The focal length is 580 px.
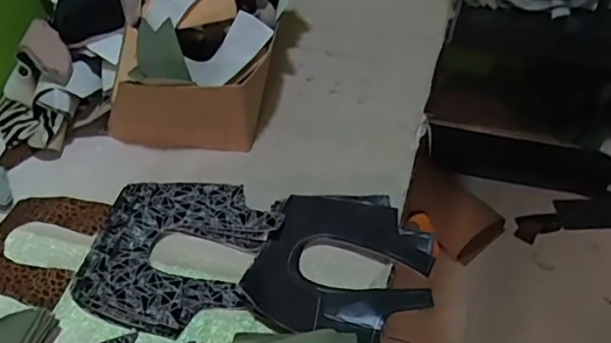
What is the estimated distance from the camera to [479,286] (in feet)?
4.663

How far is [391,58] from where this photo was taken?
0.862 metres

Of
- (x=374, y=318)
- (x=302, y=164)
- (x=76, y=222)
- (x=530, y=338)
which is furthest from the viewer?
(x=530, y=338)

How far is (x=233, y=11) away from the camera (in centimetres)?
78.4

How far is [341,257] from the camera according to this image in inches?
26.01

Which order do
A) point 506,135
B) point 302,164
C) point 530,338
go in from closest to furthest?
1. point 302,164
2. point 530,338
3. point 506,135

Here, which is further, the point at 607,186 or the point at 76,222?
the point at 607,186

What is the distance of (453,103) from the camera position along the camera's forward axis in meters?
1.466

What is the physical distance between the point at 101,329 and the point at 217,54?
38.8cm

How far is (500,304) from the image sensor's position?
139.1 cm

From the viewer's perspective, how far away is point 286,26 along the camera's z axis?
0.958 m

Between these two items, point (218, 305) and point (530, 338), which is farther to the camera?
point (530, 338)

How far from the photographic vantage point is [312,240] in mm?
667

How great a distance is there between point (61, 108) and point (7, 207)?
0.471ft

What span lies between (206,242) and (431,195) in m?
1.009

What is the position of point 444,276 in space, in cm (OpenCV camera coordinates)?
(33.8, 25.6, 143.8)

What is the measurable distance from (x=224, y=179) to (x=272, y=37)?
207mm

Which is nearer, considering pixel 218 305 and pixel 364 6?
pixel 218 305

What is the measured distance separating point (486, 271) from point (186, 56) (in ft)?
3.308

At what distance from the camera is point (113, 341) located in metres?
0.580

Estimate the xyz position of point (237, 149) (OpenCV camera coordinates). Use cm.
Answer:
(-8.9, -2.9, 76.7)

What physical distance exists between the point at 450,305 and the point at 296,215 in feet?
2.691

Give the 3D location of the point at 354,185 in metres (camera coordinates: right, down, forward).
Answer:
(0.060, 0.017, 0.730)
